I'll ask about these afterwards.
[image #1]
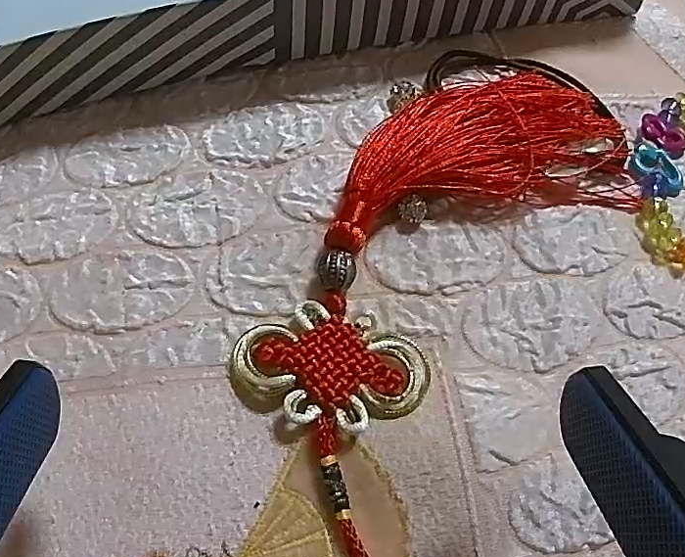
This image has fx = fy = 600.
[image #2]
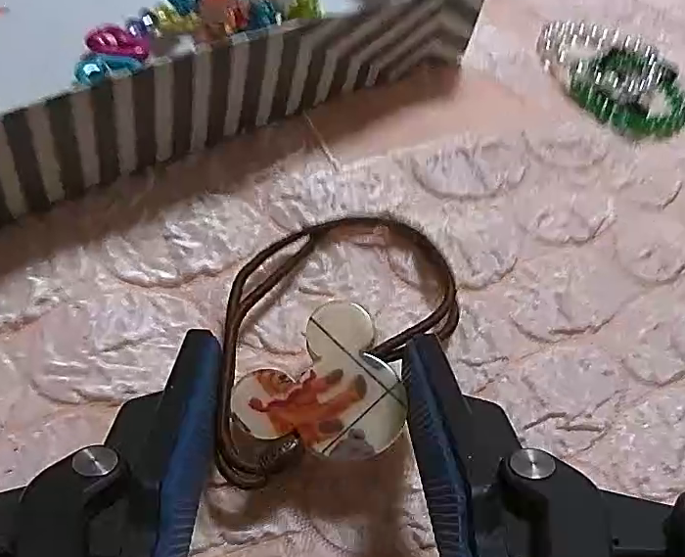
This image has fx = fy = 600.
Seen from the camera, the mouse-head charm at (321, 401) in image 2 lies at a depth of 5 inches.
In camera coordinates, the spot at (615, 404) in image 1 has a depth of 4 inches.
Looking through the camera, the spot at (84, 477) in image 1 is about 6 inches away.
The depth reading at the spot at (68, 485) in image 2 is 3 inches.
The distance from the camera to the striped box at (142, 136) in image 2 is 6 inches.
